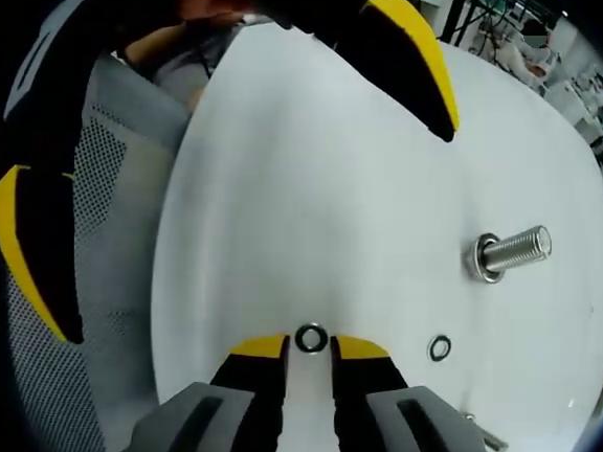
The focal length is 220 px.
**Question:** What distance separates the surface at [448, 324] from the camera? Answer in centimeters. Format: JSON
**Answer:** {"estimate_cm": 11.4}

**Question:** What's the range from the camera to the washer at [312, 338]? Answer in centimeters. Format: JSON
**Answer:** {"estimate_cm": 11.9}

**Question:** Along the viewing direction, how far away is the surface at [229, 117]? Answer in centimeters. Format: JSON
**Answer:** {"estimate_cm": 17.5}

